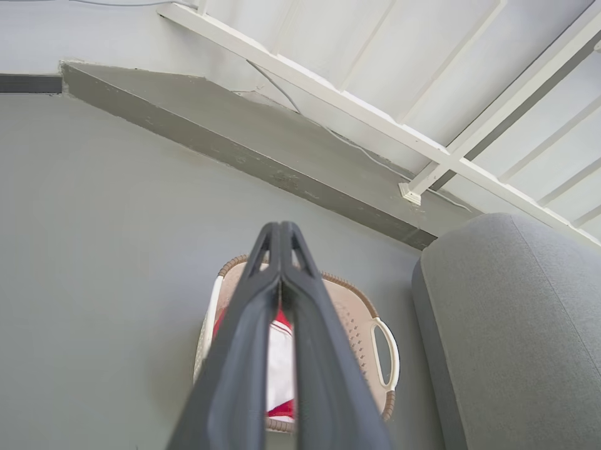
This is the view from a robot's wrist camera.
how far behind the spot at <213, 209>, depth-wise, is the spot at <282, 109>? Answer in m. 0.318 meters.
Q: distance between the spot at <282, 109> and the spot at <500, 207>? Answer in m. 0.913 meters.
Give me the direct distance from the spot at <52, 44> to the spot at <150, 90>. Answer in m. 0.210 meters.
